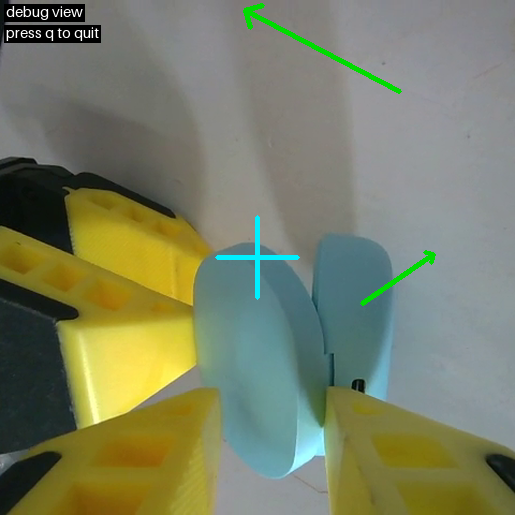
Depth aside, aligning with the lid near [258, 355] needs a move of 0.3 centimetres to the left and 1.1 centimetres up.
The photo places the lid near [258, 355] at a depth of 9.3 centimetres.
